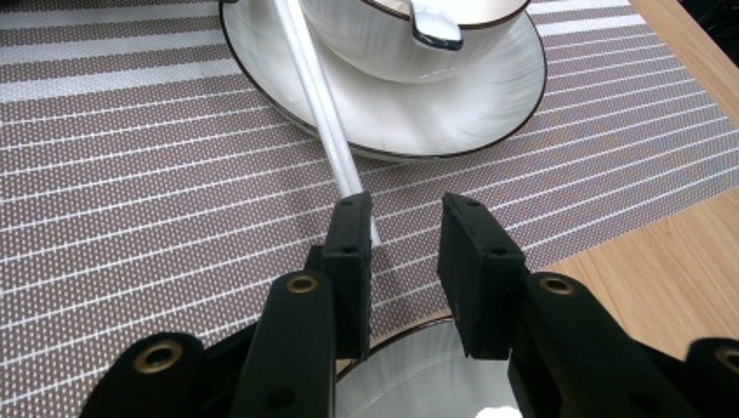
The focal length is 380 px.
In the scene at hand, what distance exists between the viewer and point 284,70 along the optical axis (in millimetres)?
199

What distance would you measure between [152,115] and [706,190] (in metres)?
0.335

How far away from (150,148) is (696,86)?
387 mm

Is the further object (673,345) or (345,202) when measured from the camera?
(673,345)

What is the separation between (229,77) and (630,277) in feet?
0.791

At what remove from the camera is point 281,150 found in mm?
189

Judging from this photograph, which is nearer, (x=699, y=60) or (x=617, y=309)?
(x=617, y=309)

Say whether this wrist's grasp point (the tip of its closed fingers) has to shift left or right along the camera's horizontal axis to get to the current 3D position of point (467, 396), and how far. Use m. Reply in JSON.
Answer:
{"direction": "right", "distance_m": 0.027}

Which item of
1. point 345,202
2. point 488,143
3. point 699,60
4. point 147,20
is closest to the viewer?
point 345,202

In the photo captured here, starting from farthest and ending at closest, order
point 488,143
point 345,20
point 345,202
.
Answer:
1. point 488,143
2. point 345,20
3. point 345,202

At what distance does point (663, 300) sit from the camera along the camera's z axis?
203mm

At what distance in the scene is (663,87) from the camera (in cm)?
28.7

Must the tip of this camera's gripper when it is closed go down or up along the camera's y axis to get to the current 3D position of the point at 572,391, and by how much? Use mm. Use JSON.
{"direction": "down", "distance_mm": 19}

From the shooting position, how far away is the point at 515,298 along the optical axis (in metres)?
0.076

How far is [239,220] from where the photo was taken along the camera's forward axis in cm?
16.9

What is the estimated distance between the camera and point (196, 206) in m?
0.167

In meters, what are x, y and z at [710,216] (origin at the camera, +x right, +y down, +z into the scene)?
(0.217, 0.006, 0.239)

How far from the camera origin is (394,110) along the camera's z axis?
20.7 centimetres

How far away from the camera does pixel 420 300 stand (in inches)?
6.76

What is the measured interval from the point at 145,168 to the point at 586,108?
0.876ft

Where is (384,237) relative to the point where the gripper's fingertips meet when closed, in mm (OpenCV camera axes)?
(-1, 8, 68)

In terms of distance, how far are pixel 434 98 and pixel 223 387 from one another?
18.9 centimetres

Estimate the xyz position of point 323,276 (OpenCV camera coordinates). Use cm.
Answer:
(-0.9, 1.3, 7.3)

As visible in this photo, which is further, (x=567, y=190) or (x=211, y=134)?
(x=567, y=190)

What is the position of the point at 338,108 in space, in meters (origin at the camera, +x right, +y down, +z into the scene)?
(-0.016, -0.052, 0.198)

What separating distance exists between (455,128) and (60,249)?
18.9 cm

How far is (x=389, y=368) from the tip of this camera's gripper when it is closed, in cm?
4.7
